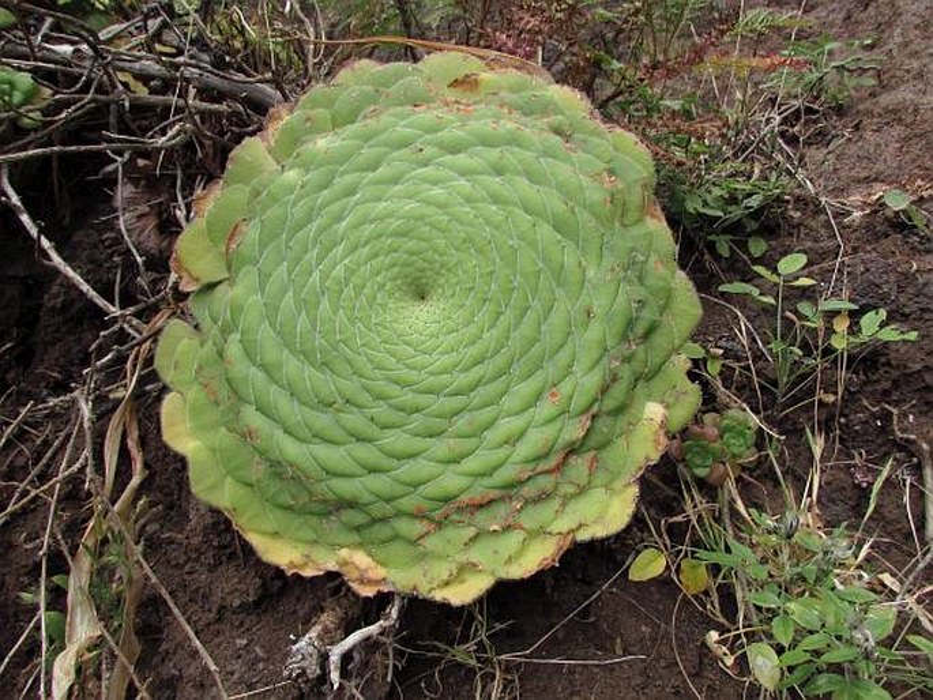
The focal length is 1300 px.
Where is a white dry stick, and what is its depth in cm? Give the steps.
Pixel: (361, 638)
Opposite edges: (328, 670), (403, 599)
Size in pixels = sqrt((403 - 328)^2 + (670 - 599)^2) = 103 px
True size ≈ 6.2 cm
Distance from the camera = focal length * true size / size in pixels = 1300 * 6.2 / 103 = 78.3 cm
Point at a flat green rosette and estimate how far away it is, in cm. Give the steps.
Pixel: (427, 331)
Opposite edges: (279, 564), (578, 94)
Size in pixels = sqrt((578 - 279)^2 + (564 - 94)^2) = 557 px
True size ≈ 33.7 cm
Distance from the camera = focal length * true size / size in pixels = 1300 * 33.7 / 557 = 78.7 cm
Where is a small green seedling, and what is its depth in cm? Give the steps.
Pixel: (809, 323)
Opposite edges: (719, 285), (915, 339)
Size in pixels = sqrt((915 - 719)^2 + (339 - 285)^2) = 203 px
True size ≈ 14.3 cm
Distance from the camera = focal length * true size / size in pixels = 1300 * 14.3 / 203 = 91.6 cm
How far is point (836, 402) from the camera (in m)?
0.904
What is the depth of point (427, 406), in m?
0.774
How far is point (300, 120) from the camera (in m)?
0.832
